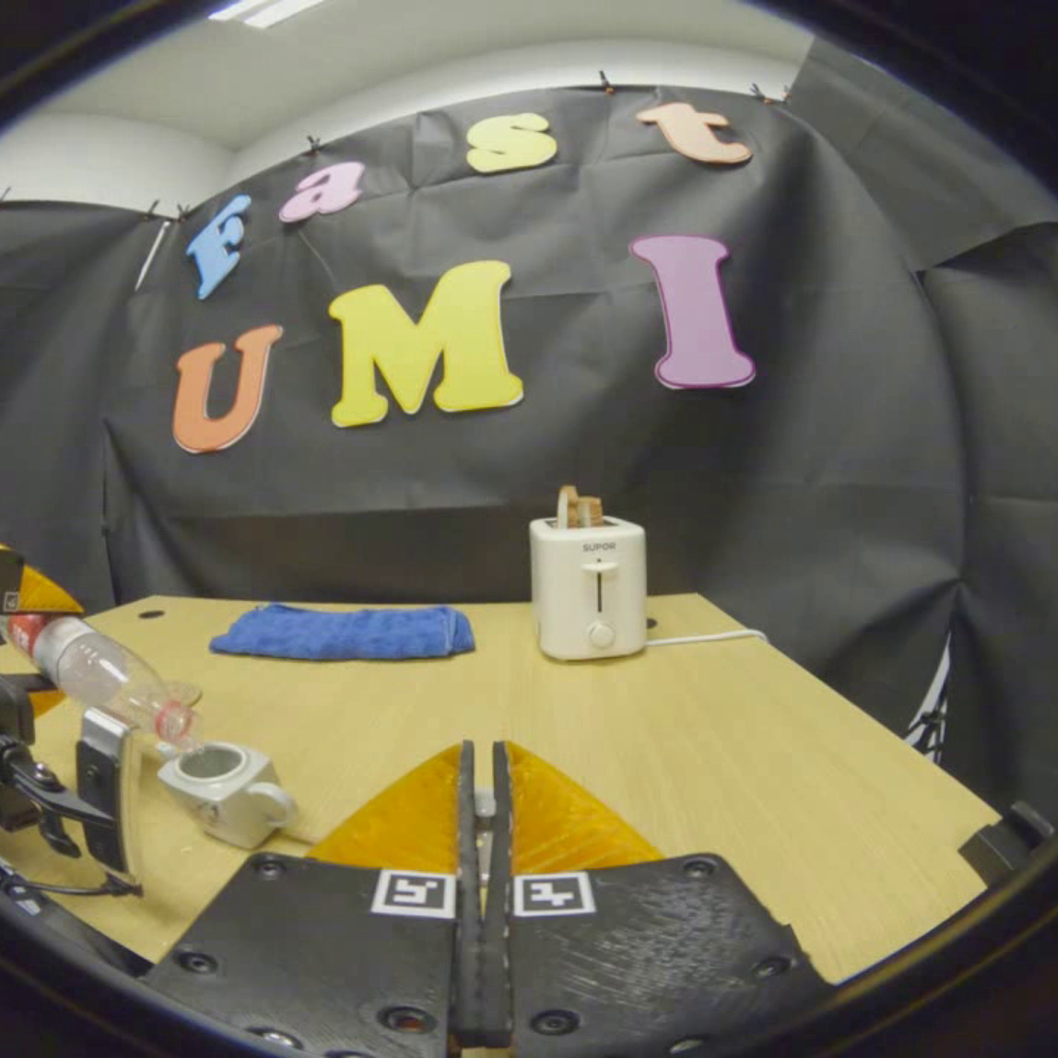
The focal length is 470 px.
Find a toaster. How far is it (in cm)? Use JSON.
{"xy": [588, 585], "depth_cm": 48.6}
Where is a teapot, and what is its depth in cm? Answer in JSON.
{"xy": [224, 788], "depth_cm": 17.9}
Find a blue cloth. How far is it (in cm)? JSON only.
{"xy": [343, 631], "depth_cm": 58.9}
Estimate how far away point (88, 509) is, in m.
0.853
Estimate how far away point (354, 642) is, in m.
0.545
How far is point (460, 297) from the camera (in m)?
0.716
